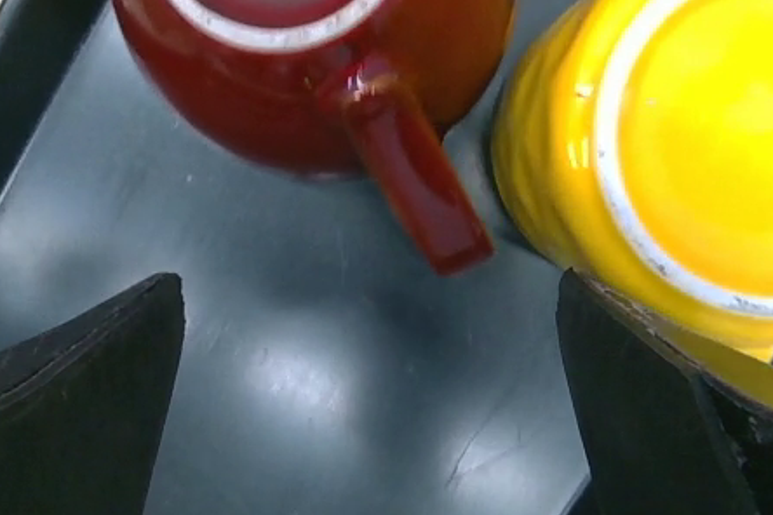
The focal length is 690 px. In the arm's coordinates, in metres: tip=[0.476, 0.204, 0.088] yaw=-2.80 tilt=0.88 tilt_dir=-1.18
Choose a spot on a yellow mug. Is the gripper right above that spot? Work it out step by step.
Yellow mug: at (705, 129)
Where the gripper would land: (383, 262)
Error right in the picture ≈ 0.064 m
Error up in the picture ≈ 0.033 m
Picture right, in the arm's axes = (cos(yaw), sin(yaw)) = (cos(-2.80), sin(-2.80)) = (-0.942, -0.335)
Picture up, in the arm's axes = (-sin(yaw), cos(yaw)) = (0.335, -0.942)
Move = error right × picture right + error up × picture up = 0.064 × (-0.942, -0.335) + 0.033 × (0.335, -0.942) = (-0.049, -0.053) m
Goal = tip + move = (0.476, 0.204) + (-0.049, -0.053) = (0.427, 0.151) m
Distance to move = √((-0.049)² + (-0.053)²) = 0.072 m
Lined up (within 0.02 m)? 0.072 ≥ 0.02, so no
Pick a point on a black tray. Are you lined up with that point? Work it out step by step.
Black tray: at (369, 454)
Where the gripper would land: (383, 262)
Error right in the picture ≈ -0.004 m
Error up in the picture ≈ -0.063 m
Picture right, in the arm's axes = (cos(yaw), sin(yaw)) = (cos(-2.80), sin(-2.80)) = (-0.942, -0.335)
Picture up, in the arm's axes = (-sin(yaw), cos(yaw)) = (0.335, -0.942)
Move = error right × picture right + error up × picture up = -0.004 × (-0.942, -0.335) + (-0.063) × (0.335, -0.942) = (-0.017, 0.061) m
Goal = tip + move = (0.476, 0.204) + (-0.017, 0.061) = (0.459, 0.265) m
Distance to move = √((-0.017)² + 0.061²) = 0.063 m
Lined up (within 0.02 m)? 0.063 ≥ 0.02, so no
